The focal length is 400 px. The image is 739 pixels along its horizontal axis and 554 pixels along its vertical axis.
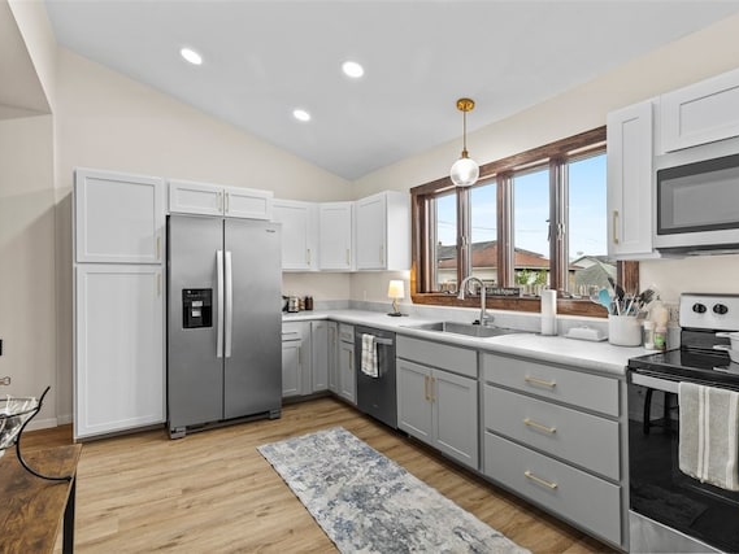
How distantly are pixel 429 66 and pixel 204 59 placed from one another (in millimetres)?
1864

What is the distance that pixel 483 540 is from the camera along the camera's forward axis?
1945mm

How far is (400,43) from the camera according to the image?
2648 millimetres

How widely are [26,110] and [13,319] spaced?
1773mm

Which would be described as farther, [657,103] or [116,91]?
[116,91]

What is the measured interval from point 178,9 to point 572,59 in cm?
264

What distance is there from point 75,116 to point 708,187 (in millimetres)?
4622

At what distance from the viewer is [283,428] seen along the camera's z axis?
3397 millimetres

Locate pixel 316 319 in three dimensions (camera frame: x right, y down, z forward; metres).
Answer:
(-0.54, 0.44, 4.10)

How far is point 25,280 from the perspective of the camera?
3.39 meters

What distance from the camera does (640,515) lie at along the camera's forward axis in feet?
5.60

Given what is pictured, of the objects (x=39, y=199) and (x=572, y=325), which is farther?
(x=39, y=199)

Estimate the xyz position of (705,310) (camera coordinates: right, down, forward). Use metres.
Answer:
(1.60, 0.16, 1.98)

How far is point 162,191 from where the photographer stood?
3266mm

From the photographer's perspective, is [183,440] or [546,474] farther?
[183,440]

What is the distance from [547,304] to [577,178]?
0.91 meters

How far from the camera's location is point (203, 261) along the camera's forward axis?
3304 mm

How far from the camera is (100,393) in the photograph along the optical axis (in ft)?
10.1

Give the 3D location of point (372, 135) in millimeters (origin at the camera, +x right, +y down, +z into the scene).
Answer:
(20, -1363, 3903)

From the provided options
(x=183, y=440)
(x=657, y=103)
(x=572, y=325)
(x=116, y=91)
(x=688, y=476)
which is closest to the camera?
(x=688, y=476)

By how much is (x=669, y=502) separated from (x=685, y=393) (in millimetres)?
449

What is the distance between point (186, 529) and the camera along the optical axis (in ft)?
6.69

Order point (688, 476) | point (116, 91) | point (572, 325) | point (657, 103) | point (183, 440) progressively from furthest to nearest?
1. point (116, 91)
2. point (183, 440)
3. point (572, 325)
4. point (657, 103)
5. point (688, 476)
